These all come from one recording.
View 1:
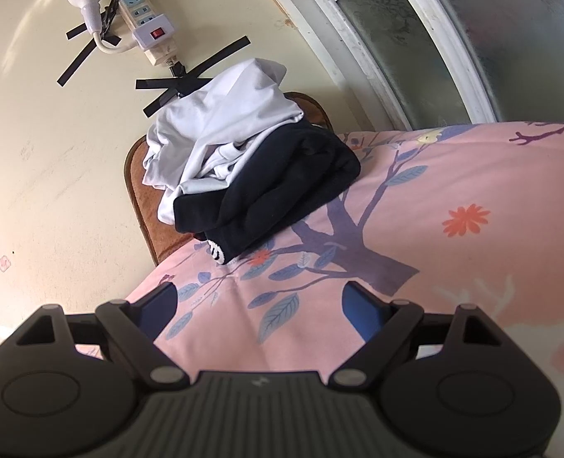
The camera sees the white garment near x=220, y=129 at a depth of 12.4in.
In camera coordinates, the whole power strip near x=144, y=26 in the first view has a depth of 14.9in.
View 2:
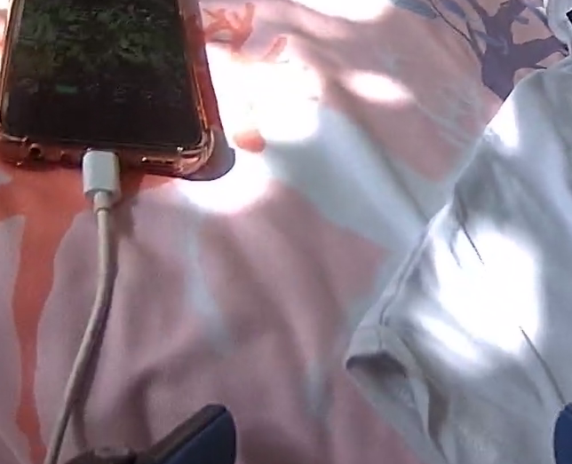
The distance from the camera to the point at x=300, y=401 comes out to 7.1in.
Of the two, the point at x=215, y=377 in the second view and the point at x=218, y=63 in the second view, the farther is the point at x=218, y=63 in the second view.
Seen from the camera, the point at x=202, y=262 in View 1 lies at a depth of 15.4in.
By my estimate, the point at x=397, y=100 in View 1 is 20.2in from the camera.
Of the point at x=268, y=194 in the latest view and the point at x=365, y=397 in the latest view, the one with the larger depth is the point at x=268, y=194 in the latest view.
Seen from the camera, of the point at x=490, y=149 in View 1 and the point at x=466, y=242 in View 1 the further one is the point at x=490, y=149 in View 1.
